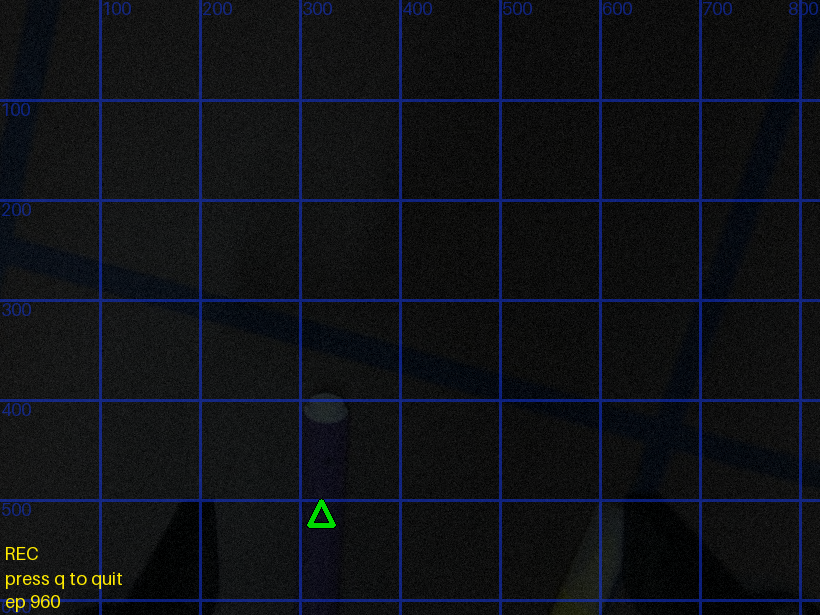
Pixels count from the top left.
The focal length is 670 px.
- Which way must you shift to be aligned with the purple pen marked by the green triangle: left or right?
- Left.
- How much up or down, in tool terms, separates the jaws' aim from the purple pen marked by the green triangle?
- Down 3.4 centimeters.
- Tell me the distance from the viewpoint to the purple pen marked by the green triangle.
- 23.2 centimeters.
